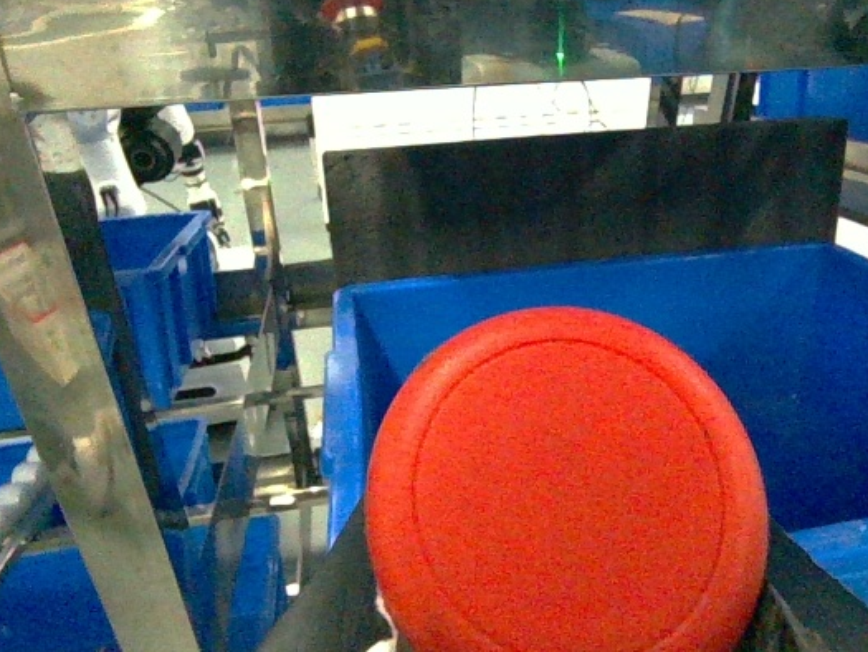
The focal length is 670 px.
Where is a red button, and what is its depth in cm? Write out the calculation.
Location: (569, 487)
Endpoints: (367, 479), (763, 479)
Apparent size = 763 - 367 = 396 px
Real size ≈ 3.9 cm
Depth = focal length · real size / apparent size = 670 · 3.9 / 396 = 6.6 cm
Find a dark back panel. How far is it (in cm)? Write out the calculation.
Location: (594, 197)
Endpoints: (330, 219), (842, 172)
Apparent size = √((842 - 330)² + (219 - 172)²) = 514 px
Real size ≈ 46.8 cm
Depth = focal length · real size / apparent size = 670 · 46.8 / 514 = 61.0 cm
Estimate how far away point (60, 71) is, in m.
0.21
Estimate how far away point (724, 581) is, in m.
0.06
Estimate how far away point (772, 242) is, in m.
0.63
